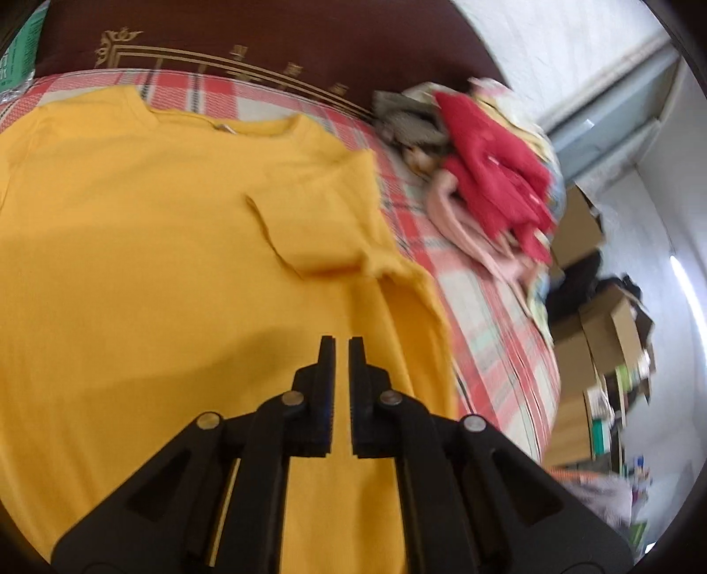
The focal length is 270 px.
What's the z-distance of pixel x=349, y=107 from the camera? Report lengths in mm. 350
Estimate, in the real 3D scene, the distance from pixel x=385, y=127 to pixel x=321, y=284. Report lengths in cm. 27.7
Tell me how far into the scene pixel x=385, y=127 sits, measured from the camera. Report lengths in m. 0.333
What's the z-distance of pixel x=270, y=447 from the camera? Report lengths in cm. 6.2
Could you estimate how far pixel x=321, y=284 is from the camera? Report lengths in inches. 7.0
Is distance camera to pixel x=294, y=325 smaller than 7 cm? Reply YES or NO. NO.
